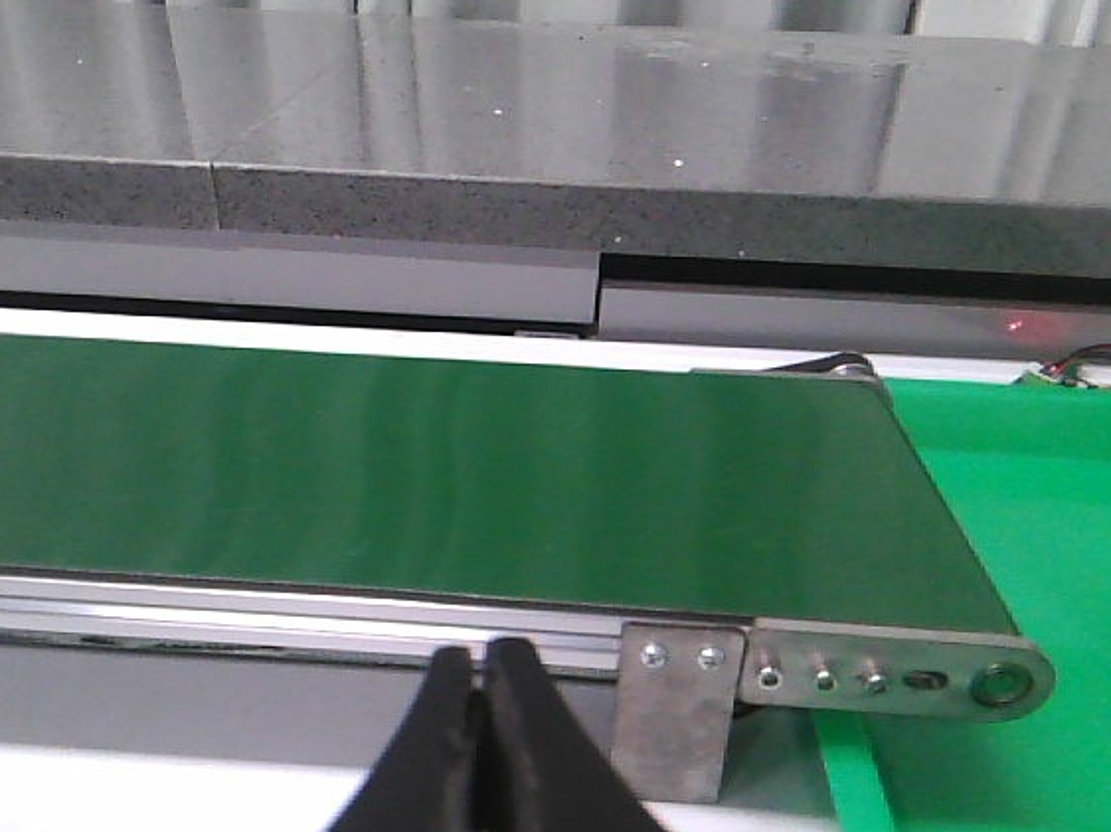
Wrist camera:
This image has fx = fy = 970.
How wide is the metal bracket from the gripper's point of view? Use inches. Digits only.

1.3

